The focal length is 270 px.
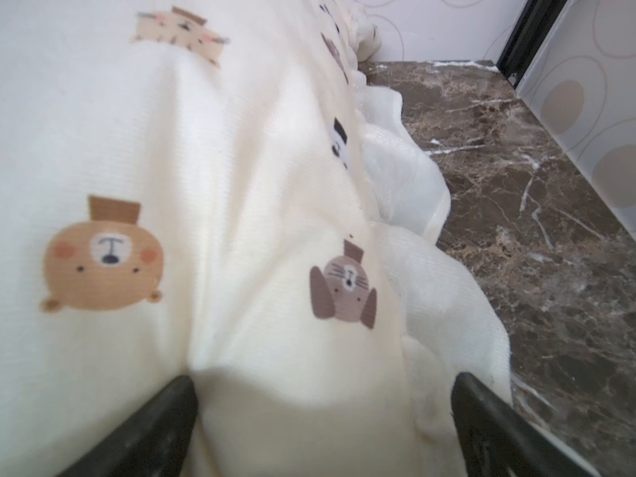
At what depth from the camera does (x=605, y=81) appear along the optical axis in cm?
27.4

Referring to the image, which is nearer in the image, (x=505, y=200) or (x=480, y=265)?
(x=480, y=265)

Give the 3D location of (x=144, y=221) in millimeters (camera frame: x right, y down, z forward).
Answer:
(-48, -4, 75)

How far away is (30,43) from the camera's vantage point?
7.8 cm

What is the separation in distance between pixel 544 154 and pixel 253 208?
0.964ft

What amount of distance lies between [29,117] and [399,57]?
416 mm

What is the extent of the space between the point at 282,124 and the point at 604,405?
0.709 ft

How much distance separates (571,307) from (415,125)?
0.192 m

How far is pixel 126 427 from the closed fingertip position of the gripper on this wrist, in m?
0.058

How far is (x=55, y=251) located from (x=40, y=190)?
15mm

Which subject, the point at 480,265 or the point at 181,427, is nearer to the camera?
the point at 181,427

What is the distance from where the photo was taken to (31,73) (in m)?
0.075

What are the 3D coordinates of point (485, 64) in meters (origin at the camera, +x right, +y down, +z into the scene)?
(0.216, -0.209, 0.339)

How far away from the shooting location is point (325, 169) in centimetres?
11.3

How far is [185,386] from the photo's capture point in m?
0.072

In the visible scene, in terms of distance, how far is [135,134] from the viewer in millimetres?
77

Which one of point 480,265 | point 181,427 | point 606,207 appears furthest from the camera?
point 606,207

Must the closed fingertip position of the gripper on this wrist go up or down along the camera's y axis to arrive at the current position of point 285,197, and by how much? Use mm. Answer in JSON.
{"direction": "up", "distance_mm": 64}

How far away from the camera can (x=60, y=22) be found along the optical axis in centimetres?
8.2

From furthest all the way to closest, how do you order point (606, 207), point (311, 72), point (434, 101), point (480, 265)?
point (434, 101) → point (606, 207) → point (480, 265) → point (311, 72)

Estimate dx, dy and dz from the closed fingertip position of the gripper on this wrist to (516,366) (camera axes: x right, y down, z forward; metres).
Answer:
(0.114, 0.019, 0.058)

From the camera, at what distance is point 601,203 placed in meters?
0.218

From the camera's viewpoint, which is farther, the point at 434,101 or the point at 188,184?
the point at 434,101

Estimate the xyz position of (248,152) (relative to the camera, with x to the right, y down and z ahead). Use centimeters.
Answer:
(-2.4, -2.8, 9.3)

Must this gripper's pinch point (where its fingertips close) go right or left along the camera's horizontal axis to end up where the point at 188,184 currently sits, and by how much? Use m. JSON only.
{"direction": "left", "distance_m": 0.042}

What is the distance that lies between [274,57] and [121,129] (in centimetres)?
6.9

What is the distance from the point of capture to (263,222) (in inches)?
3.52
